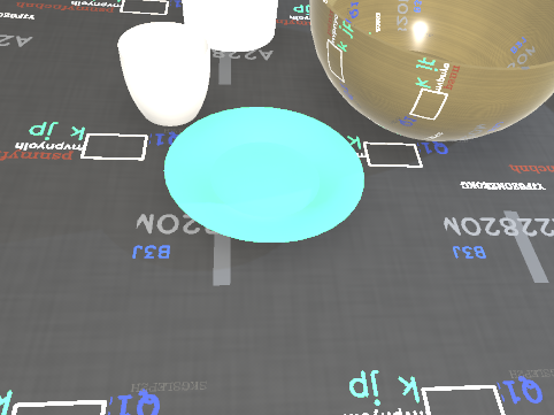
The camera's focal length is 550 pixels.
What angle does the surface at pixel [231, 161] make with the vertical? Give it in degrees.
90 degrees
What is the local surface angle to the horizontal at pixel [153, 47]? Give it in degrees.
85 degrees
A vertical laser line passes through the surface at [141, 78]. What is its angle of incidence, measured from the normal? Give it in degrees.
88 degrees
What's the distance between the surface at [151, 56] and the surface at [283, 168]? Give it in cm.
15 centimeters
